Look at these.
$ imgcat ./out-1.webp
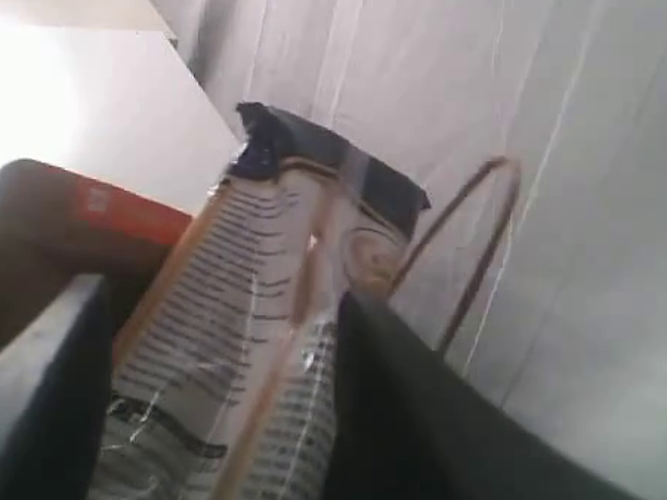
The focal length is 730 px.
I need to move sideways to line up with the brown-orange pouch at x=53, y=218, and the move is 2.1 in to the left.
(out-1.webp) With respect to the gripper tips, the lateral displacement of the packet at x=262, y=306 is 0.5 in to the right.
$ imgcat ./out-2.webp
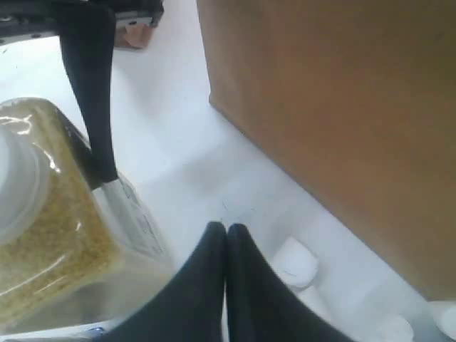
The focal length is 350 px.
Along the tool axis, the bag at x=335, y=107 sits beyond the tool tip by 1.7 in.
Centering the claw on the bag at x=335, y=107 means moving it 1.8 in to the right and 1.5 in up.
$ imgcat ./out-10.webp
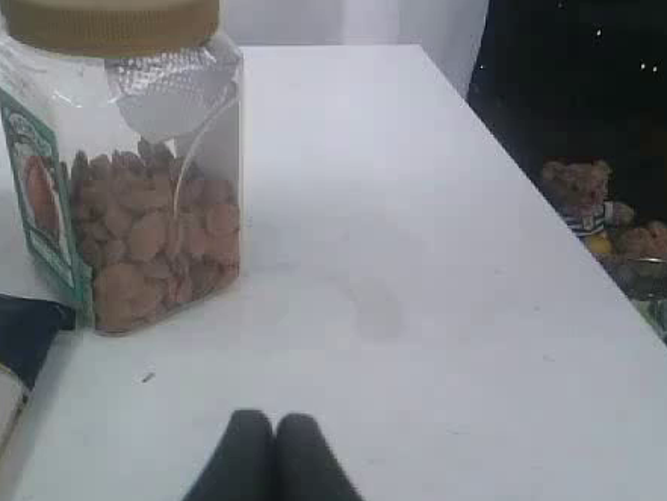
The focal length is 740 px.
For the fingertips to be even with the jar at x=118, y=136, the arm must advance 8.2 in.
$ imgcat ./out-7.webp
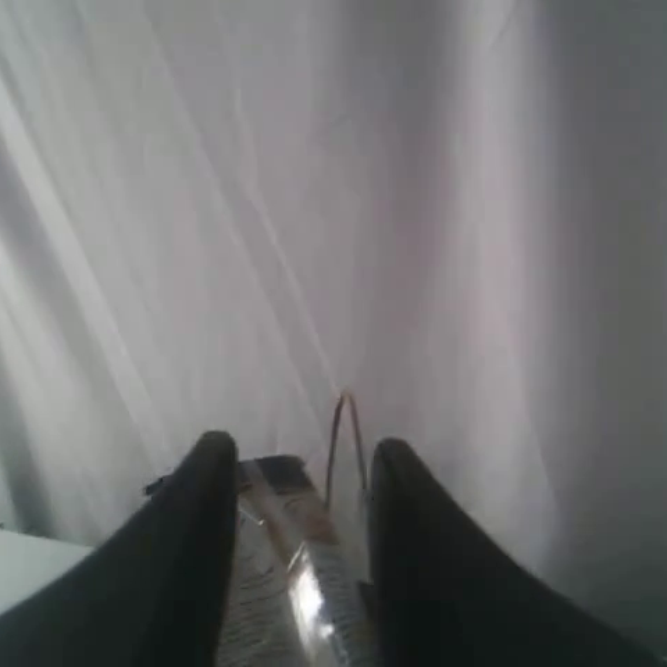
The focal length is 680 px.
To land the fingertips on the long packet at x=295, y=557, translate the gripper 0.1 in to the left, 5.8 in down and 6.1 in forward.
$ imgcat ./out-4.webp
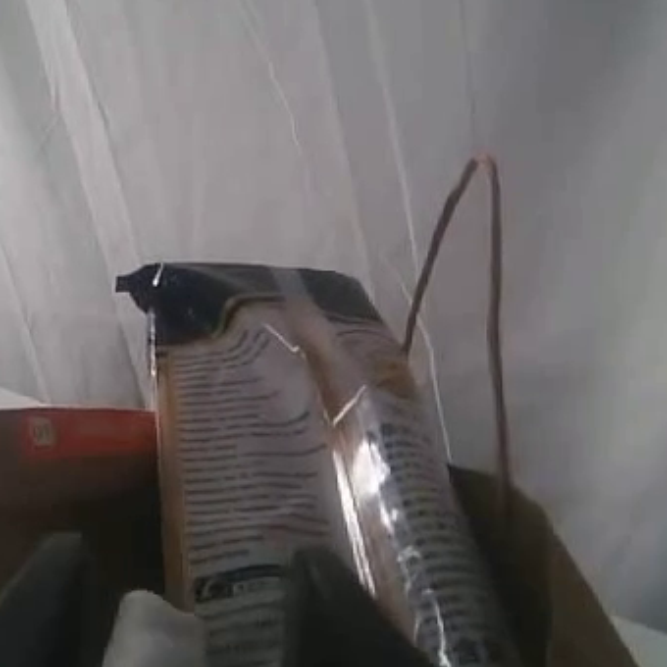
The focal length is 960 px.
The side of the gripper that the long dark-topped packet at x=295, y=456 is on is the right.
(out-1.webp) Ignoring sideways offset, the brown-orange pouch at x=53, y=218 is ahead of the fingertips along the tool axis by 4.4 in.
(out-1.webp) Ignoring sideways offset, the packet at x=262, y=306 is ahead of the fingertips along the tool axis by 4.0 in.
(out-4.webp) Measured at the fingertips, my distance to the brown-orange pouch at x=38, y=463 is 5.6 in.
